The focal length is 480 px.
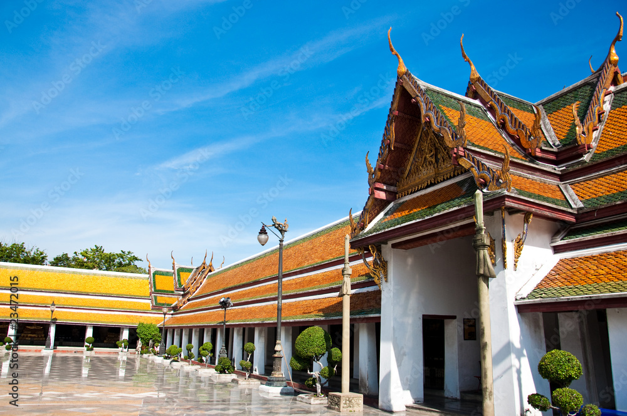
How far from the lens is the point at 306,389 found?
15.4 m

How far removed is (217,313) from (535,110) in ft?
66.6

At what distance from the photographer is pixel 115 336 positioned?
44.7 meters

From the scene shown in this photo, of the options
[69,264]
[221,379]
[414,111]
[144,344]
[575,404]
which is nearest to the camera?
[575,404]

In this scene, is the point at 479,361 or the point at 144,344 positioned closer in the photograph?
the point at 479,361

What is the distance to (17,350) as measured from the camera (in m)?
34.8

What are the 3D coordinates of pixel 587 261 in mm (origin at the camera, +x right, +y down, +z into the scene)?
(4883, 957, 8492)

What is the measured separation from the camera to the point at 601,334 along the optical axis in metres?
9.74

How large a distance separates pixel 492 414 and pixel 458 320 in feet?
22.2

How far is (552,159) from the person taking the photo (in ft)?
35.5

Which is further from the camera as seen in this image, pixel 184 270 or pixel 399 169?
pixel 184 270

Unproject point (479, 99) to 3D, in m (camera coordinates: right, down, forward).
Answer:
(4.58, -2.98, 13.09)

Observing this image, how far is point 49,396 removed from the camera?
1271 cm

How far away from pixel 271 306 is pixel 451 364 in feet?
34.1

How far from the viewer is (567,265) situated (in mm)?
8750

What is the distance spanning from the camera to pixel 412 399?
428 inches

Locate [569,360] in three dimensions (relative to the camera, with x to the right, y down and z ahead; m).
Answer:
(3.65, 2.17, 6.77)

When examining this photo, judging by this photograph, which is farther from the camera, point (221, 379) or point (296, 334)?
point (296, 334)

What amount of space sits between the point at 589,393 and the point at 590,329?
1315mm

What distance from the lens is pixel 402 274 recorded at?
37.9 ft

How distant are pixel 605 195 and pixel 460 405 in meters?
5.58

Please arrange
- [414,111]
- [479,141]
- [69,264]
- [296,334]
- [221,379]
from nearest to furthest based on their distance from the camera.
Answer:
[479,141]
[414,111]
[221,379]
[296,334]
[69,264]

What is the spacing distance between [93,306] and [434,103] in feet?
132
